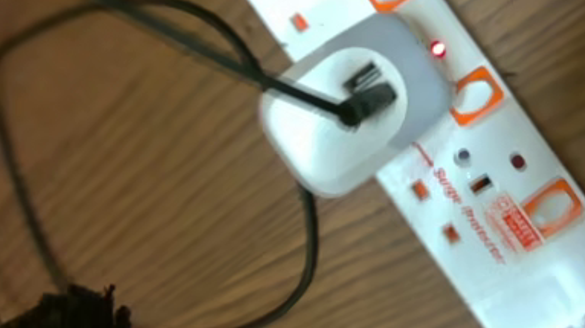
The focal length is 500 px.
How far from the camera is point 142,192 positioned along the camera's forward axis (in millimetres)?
293

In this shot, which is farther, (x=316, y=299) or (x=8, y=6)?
(x=8, y=6)

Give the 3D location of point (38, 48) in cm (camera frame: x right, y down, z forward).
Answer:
(-14.2, -6.6, 29.5)

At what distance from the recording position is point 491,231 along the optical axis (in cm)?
19.5

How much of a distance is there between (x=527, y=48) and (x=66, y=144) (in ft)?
0.841

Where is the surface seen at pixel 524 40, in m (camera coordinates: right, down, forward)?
(0.098, -0.052, 0.195)

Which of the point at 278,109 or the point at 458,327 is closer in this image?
the point at 278,109

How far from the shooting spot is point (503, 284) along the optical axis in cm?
19.9

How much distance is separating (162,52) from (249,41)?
2.00 inches

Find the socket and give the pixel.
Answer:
[492, 220]

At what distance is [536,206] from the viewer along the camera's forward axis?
0.612ft

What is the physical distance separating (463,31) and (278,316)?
17.7 cm

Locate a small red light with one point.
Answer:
(440, 48)

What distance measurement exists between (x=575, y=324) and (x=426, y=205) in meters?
0.076

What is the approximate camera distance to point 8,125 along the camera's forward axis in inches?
12.53

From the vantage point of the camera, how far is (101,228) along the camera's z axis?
31.1 centimetres

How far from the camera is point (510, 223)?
0.626 ft

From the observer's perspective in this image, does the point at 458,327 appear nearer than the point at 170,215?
Yes

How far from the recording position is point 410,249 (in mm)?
240
